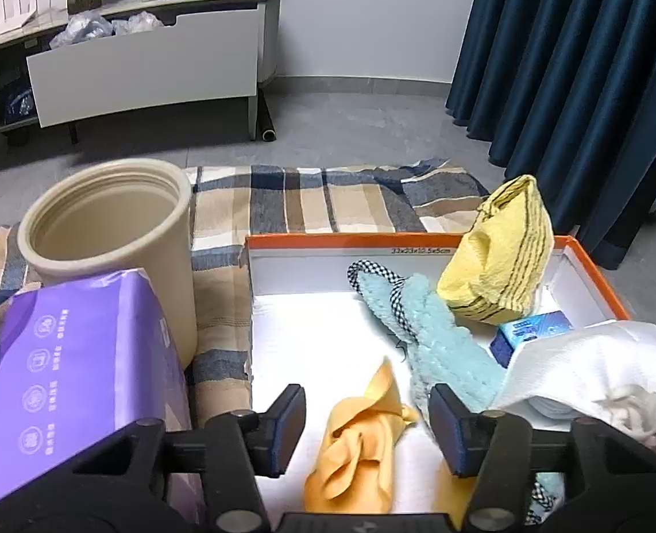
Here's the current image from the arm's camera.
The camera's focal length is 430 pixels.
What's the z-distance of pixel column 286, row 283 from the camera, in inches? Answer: That's 8.9in.
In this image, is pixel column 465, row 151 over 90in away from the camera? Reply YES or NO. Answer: NO
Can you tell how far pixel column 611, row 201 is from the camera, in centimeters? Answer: Roughly 67.6cm from the viewpoint.
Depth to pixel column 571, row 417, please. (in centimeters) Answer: 12.3cm, roughly.
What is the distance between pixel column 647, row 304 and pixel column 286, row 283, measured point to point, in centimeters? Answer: It comes to 89.3cm.
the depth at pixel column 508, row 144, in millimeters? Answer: Around 1001mm.
